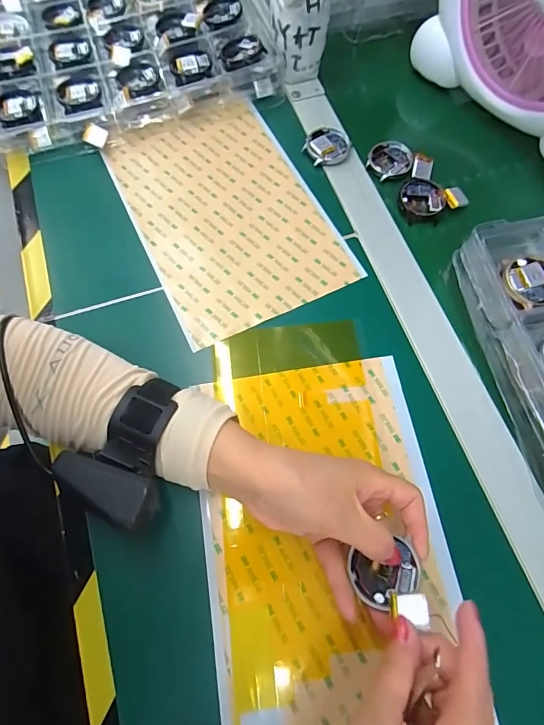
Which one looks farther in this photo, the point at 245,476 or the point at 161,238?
the point at 161,238

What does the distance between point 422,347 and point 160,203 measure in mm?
280

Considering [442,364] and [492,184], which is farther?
[492,184]

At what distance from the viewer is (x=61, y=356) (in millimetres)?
279

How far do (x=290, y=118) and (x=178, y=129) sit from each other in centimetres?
12.7

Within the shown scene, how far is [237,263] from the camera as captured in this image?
38.4 cm

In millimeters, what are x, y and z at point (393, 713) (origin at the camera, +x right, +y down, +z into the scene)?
(57, 165, 197)

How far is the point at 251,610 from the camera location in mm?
284

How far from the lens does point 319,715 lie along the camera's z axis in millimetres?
262

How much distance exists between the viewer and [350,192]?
414 millimetres

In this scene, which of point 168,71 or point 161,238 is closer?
point 161,238

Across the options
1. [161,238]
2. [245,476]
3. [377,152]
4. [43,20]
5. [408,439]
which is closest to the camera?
[245,476]

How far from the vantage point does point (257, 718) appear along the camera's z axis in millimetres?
263

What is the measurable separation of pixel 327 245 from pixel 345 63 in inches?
11.87

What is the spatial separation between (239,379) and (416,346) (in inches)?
5.99

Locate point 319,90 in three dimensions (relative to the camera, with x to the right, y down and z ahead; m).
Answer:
(0.052, -0.298, 0.459)

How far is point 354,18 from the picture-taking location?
1.587 feet

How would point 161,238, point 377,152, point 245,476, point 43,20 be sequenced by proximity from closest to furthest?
point 245,476
point 161,238
point 377,152
point 43,20

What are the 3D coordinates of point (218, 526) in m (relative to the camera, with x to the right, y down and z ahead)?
(-0.039, 0.118, 0.301)

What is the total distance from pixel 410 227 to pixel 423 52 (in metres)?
0.222

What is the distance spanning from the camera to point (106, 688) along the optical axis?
0.877ft

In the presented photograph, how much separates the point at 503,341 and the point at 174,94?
39.1 centimetres

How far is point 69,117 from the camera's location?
40.8cm
